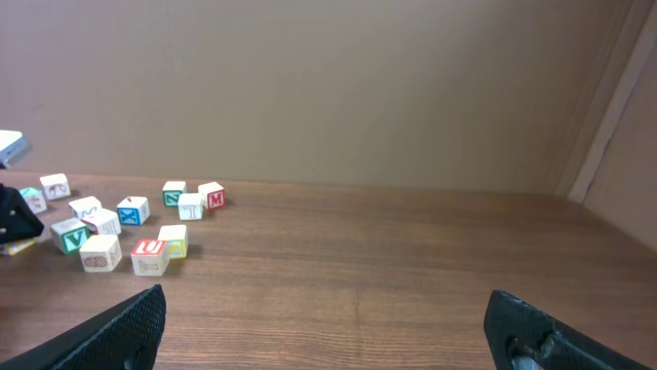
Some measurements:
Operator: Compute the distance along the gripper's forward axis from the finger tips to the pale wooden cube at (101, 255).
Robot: 22.9 centimeters.
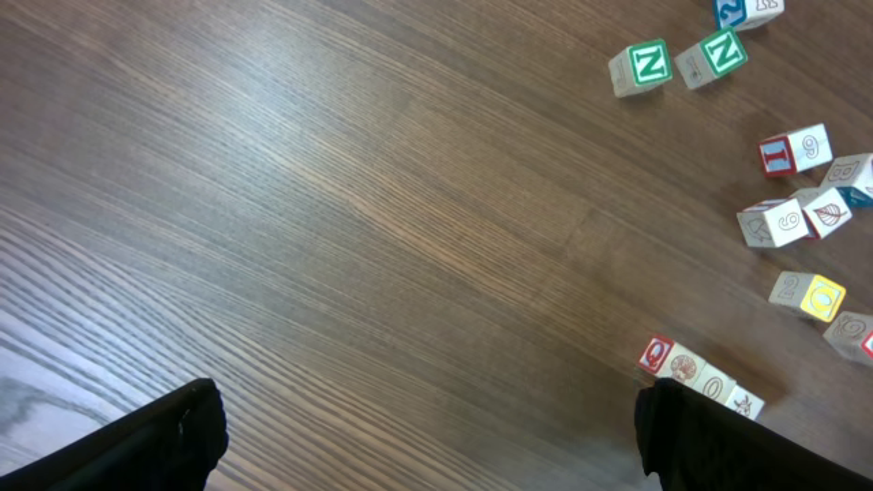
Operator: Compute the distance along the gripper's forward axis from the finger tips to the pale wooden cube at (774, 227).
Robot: 23.6 centimeters.
